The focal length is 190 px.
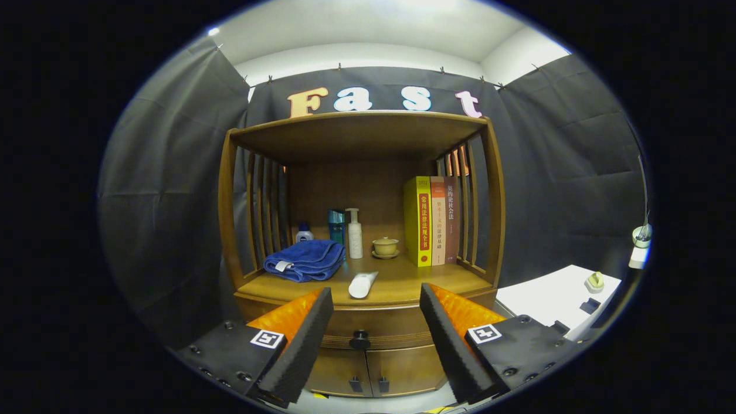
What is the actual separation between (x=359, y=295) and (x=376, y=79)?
100.4 centimetres

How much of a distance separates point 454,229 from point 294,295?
433 millimetres

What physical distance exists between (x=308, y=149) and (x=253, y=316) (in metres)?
0.50

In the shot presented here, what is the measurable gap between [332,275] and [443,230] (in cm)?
31.5

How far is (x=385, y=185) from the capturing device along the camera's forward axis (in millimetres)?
646

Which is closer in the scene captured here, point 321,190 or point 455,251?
point 455,251

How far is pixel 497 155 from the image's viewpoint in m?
0.29

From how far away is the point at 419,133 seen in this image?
0.39 metres

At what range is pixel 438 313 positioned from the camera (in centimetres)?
9.0

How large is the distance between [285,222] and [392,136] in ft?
1.57

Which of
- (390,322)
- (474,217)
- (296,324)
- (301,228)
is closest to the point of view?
(296,324)

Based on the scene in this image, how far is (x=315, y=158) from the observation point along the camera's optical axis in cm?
57.0

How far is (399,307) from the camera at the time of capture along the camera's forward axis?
0.28 metres

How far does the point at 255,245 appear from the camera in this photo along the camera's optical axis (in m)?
0.43

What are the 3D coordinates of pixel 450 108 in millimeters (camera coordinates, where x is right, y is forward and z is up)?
(386, 714, 537)

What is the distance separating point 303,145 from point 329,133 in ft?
0.32

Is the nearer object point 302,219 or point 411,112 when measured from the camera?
point 411,112

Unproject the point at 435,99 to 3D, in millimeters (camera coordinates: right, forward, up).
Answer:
(316, 718, 594)

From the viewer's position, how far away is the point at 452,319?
0.08 metres

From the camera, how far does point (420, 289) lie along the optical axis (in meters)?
0.34

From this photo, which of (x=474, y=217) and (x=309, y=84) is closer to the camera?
(x=474, y=217)

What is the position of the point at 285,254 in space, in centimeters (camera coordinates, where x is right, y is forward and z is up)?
(-21.3, 43.7, -13.9)

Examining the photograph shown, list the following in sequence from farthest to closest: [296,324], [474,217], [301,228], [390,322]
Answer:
[301,228] → [474,217] → [390,322] → [296,324]
